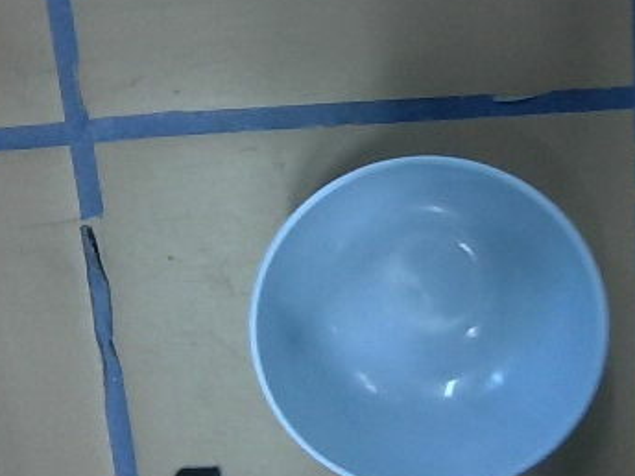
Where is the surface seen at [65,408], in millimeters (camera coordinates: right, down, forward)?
(-115, 78, 408)

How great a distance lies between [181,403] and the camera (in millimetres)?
404

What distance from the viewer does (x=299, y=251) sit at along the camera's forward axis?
1.126 ft

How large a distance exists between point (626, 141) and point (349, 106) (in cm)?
12.1

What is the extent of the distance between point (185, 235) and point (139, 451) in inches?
4.19

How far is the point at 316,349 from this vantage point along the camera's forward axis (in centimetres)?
36.7

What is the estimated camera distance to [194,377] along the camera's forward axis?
0.401 metres

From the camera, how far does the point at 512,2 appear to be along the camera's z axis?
34.9 cm

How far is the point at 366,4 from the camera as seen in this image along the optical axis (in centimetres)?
35.5

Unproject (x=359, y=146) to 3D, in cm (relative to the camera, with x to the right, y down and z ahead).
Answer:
(1.8, -4.0, 37.1)

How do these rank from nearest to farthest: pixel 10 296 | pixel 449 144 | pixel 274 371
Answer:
pixel 274 371 → pixel 449 144 → pixel 10 296

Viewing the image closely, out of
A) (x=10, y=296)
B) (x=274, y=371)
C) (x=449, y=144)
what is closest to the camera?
(x=274, y=371)

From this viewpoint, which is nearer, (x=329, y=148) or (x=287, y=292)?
(x=287, y=292)

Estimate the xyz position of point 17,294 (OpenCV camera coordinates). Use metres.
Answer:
(-0.133, 0.025, 0.396)

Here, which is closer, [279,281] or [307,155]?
[279,281]

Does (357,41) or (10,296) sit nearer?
(357,41)

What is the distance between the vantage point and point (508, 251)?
0.355m

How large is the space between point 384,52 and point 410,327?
12.1 centimetres

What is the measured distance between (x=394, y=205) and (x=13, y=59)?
17.2cm

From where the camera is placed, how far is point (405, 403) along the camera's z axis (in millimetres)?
377

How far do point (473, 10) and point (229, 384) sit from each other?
0.200m

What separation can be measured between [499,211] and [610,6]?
0.099 meters

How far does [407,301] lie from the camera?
37.7cm
